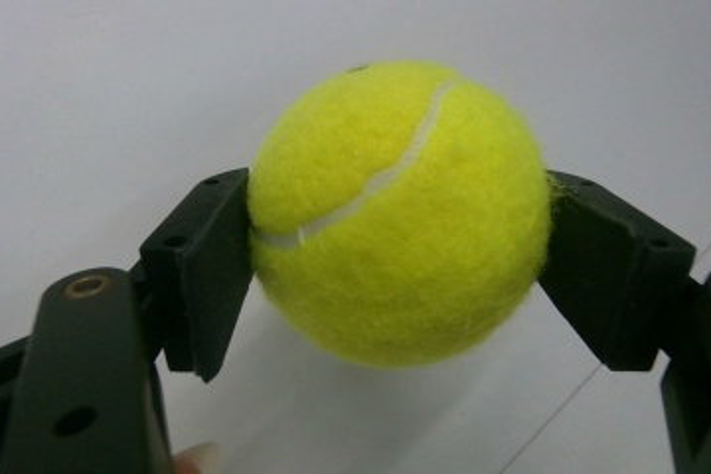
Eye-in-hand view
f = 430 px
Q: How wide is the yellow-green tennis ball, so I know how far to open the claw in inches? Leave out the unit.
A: 2.2
